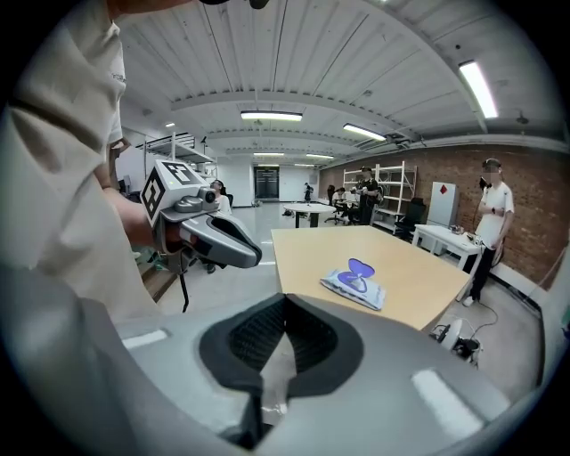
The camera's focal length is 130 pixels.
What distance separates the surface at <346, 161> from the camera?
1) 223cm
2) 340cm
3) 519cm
3)
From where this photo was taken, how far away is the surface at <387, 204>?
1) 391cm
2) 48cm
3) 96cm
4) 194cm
1)
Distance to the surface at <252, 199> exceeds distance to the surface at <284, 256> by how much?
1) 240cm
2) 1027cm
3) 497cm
3)
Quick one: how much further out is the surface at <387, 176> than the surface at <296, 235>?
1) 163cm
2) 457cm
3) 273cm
3)
